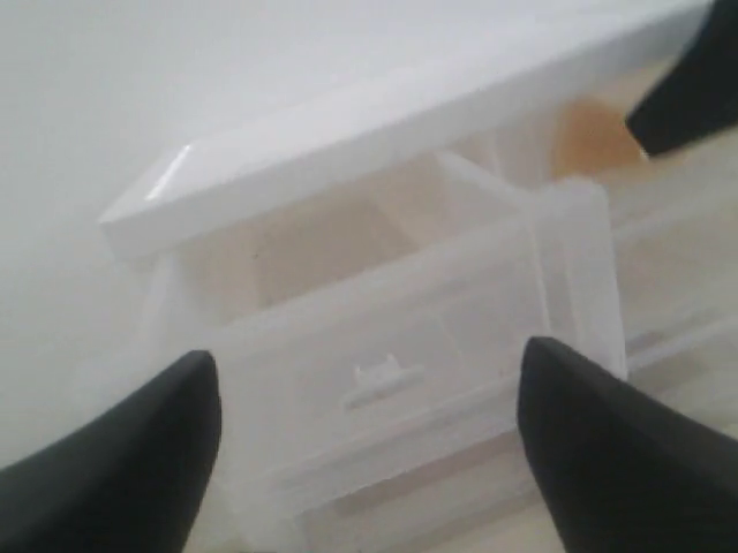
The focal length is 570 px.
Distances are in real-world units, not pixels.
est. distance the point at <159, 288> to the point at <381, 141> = 0.12 m
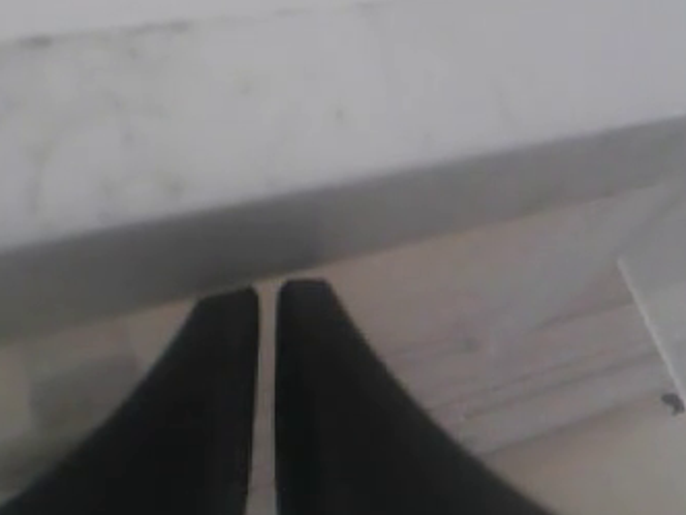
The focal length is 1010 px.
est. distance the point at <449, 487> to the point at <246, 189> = 0.03 m
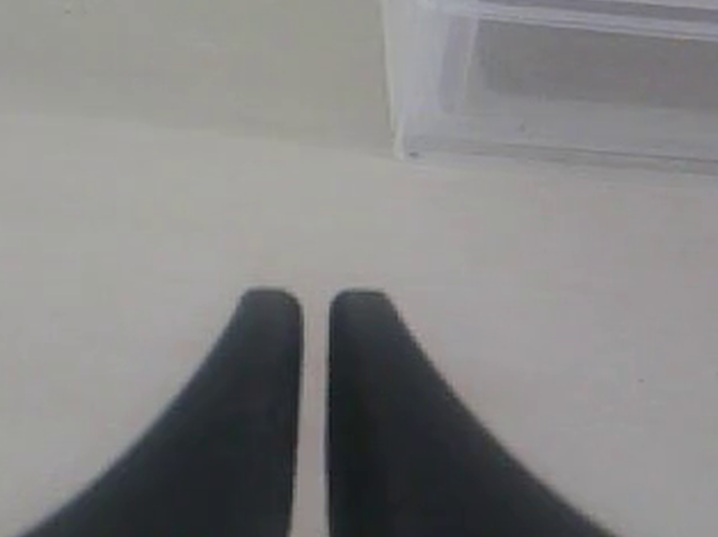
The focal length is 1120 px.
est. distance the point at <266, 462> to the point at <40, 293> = 0.32 m
